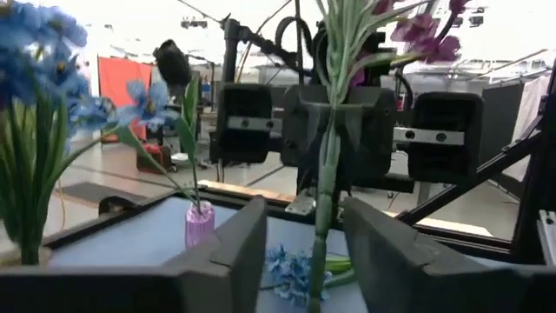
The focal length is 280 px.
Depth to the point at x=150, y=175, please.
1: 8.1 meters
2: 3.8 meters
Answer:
2
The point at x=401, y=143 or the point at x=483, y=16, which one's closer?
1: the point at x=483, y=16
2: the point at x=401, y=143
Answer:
2
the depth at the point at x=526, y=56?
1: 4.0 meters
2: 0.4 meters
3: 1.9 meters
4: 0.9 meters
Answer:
1
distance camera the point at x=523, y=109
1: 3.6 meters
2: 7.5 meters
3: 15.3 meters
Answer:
1
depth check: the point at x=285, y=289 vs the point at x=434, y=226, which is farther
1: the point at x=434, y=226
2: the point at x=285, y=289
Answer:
1
